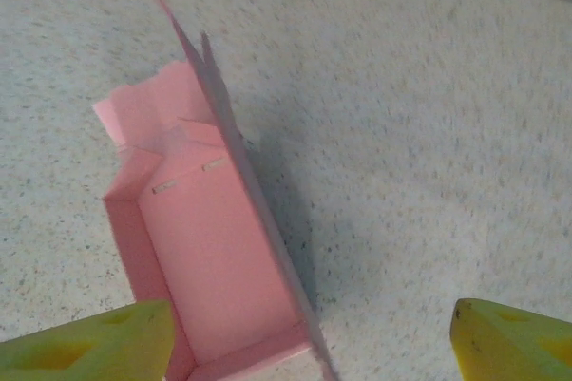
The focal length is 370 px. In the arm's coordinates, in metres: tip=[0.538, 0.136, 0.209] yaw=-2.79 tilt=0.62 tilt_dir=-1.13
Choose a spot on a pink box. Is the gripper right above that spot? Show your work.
Pink box: pixel (200, 242)
Going straight down, the gripper lands at: (325, 263)
Error right in the image ≈ -0.100 m
Error up in the image ≈ 0.017 m
Image right, in the arm's axes = (cos(yaw), sin(yaw)) = (cos(-2.79), sin(-2.79)) = (-0.939, -0.344)
Image up, in the arm's axes = (-sin(yaw), cos(yaw)) = (0.344, -0.939)
Move = error right × image right + error up × image up = -0.100 × (-0.939, -0.344) + 0.017 × (0.344, -0.939) = (0.100, 0.018) m
Goal = tip + move = (0.538, 0.136) + (0.100, 0.018) = (0.638, 0.154) m
Distance to move = √(0.100² + 0.018²) = 0.102 m
Lined up (within 0.02 m)? 0.102 ≥ 0.02, so no
